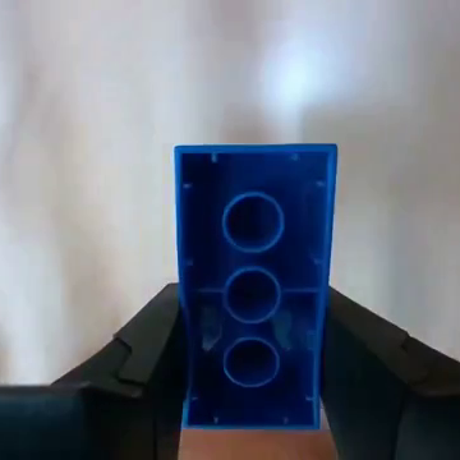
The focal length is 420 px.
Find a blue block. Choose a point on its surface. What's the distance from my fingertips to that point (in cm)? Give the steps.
Where the fingertips would meet: pixel (245, 305), depth ≈ 11.0 cm
Blue block: pixel (252, 189), depth ≈ 8.3 cm
Ahead = object depth − fingertip depth = 8.3 − 11.0 = -2.7 cm
Right of the fingertips ≈ -0.1 cm
Down from the fingertips ≈ -2.8 cm
Straight-line distance = √(ahead² + right² + down²) = √((-2.7)² + (-0.1)² + (-2.8)²) = 3.9 cm
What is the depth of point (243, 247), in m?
0.082
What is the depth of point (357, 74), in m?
0.156
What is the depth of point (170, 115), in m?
0.186
